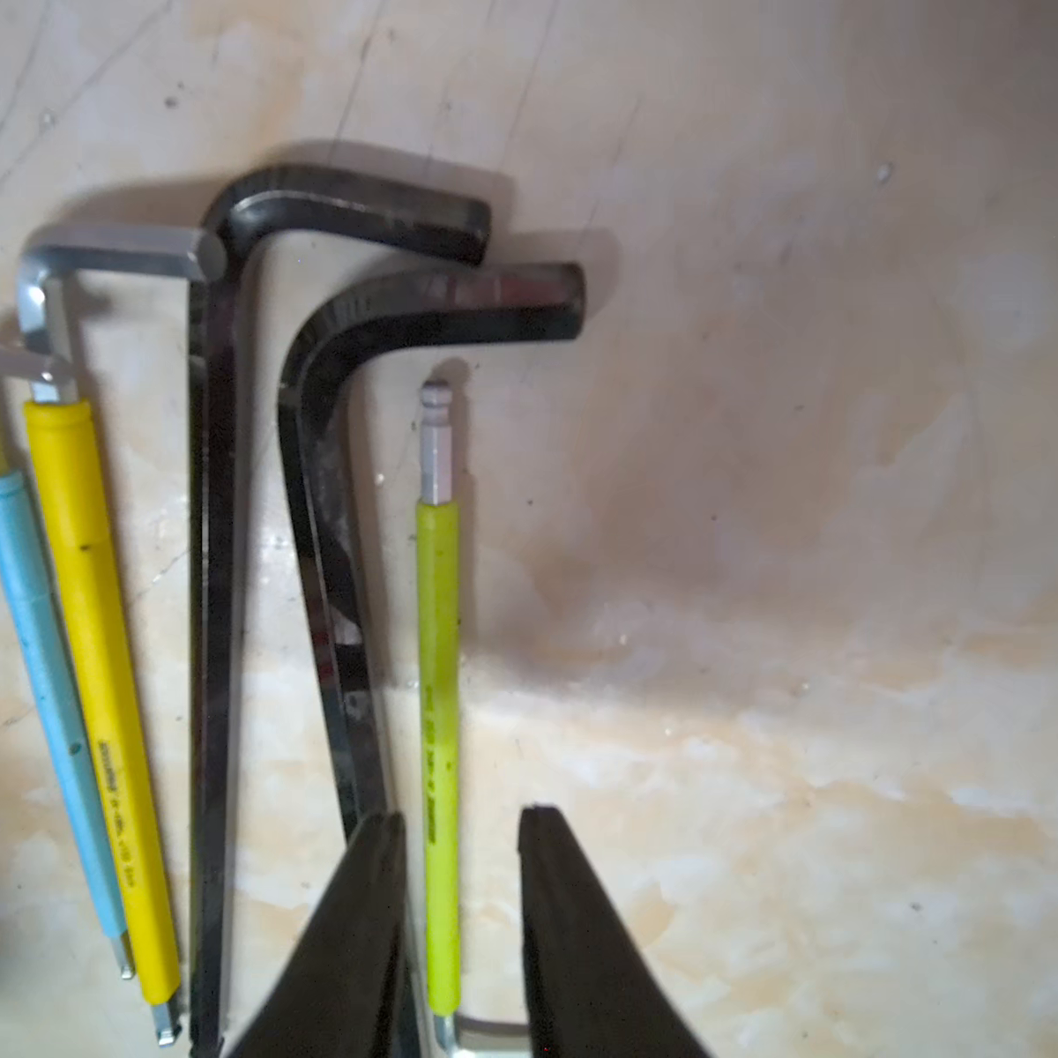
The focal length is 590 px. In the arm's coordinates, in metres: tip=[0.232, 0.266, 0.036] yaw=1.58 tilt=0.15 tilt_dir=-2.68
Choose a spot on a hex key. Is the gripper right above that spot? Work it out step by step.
Hex key: at (346, 204)
Going straight down, the gripper lands at: (463, 752)
Gap right in the picture ≈ -0.017 m
Gap up in the picture ≈ 0.091 m
Picture right, in the arm's axes = (cos(yaw), sin(yaw)) = (cos(1.58), sin(1.58)) = (-0.009, 1.000)
Picture up, in the arm's axes = (-sin(yaw), cos(yaw)) = (-1.000, -0.009)
Move = gap right · picture right + gap up · picture up = -0.017 · (-0.009, 1.000) + 0.091 · (-1.000, -0.009) = (-0.091, -0.018) m
Target = tip + move = (0.232, 0.266) + (-0.091, -0.018) = (0.141, 0.248) m
Length of the move = √((-0.091)² + (-0.018)²) = 0.093 m
Lined up (within 0.02 m)? 0.093 ≥ 0.02, so no
